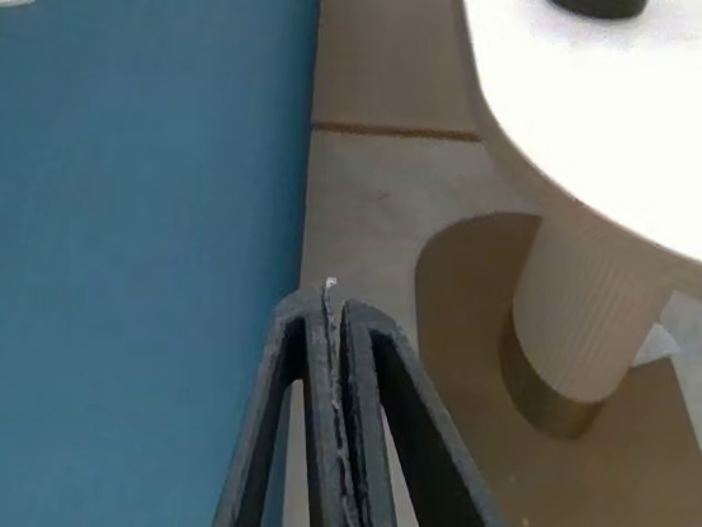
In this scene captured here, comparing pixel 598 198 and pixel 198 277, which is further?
pixel 198 277

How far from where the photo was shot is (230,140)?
90.8cm

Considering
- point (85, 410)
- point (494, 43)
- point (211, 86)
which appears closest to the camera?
point (494, 43)

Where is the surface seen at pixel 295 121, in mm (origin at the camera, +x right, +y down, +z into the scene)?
(-67, -162, 967)

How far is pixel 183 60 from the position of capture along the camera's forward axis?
101.5 centimetres

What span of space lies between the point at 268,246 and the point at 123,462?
0.879 feet

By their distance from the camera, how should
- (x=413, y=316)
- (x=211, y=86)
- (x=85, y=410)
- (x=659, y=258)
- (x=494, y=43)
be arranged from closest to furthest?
(x=659, y=258) → (x=494, y=43) → (x=85, y=410) → (x=211, y=86) → (x=413, y=316)

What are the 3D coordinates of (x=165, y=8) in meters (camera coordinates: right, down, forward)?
(-0.246, -0.335, 1.103)

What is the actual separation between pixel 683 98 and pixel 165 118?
0.60 m

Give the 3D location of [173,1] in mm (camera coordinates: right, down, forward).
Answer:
(-238, -346, 1115)

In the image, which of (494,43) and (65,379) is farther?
(65,379)

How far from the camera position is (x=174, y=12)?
1099 millimetres

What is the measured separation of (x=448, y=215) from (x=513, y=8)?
1034 millimetres

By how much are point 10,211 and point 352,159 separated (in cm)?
93.5

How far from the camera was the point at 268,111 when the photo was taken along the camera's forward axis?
953 mm

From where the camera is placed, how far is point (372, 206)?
61.53 inches

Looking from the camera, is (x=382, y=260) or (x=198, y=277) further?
(x=382, y=260)

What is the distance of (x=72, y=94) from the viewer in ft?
3.13

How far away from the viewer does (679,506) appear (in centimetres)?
115.7

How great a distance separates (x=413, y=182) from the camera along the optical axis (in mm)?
1629

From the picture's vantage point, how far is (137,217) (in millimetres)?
805

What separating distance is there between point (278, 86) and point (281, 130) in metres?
0.08

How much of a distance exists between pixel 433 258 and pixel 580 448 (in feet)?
1.37
